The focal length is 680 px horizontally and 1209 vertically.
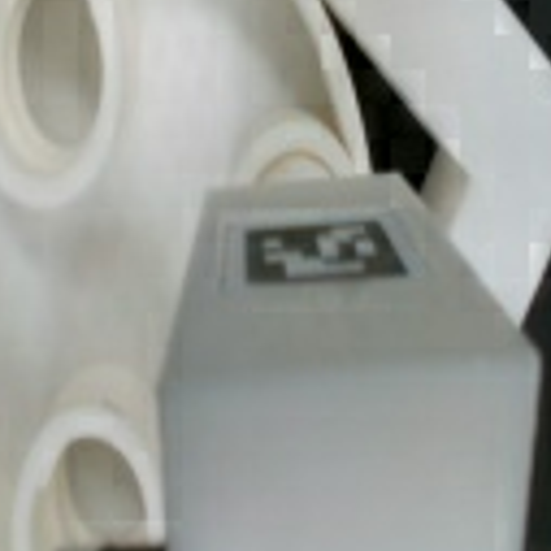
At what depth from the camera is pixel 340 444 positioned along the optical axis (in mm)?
68

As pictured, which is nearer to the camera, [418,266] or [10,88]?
[418,266]

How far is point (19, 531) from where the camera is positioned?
0.504ft

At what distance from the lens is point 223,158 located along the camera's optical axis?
0.543 feet

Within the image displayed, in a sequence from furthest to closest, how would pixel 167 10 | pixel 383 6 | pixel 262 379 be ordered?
pixel 167 10, pixel 383 6, pixel 262 379

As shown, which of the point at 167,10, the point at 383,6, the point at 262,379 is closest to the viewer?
the point at 262,379

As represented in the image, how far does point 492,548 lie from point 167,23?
11.3 centimetres

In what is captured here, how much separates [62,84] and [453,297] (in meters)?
0.116

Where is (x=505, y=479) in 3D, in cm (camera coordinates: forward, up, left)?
(7.0, -1.2, -2.3)

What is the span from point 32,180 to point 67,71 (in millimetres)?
25

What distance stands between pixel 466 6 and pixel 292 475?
92 mm

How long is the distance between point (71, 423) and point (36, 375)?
0.024 metres

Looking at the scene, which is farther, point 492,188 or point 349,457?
point 492,188

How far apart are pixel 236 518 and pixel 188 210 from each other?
0.334ft

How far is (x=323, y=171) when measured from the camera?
0.504 ft

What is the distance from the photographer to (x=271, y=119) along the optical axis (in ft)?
0.536

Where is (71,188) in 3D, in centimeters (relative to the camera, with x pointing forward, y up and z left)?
(14.6, 1.0, 4.3)

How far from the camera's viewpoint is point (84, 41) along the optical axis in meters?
0.163

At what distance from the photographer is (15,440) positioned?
173 mm

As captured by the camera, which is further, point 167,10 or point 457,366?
point 167,10

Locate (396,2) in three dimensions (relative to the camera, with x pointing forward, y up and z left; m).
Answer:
(0.141, 0.032, -0.025)

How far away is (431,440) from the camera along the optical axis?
0.224 ft

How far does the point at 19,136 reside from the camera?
0.155m
